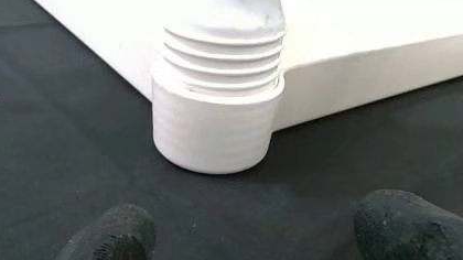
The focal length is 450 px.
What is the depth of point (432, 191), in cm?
22.3
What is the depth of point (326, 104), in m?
0.244
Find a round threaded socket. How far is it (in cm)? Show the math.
Location: (216, 119)
Edge pixels: (153, 121), (271, 127)
Size in the image = sqrt((271 - 153)**2 + (127 - 121)**2) = 118 px
Physical size ~ 5.1 cm
Distance = focal length * physical size / size in the image = 450 * 5.1 / 118 = 19.4 cm
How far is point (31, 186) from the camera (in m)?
0.182
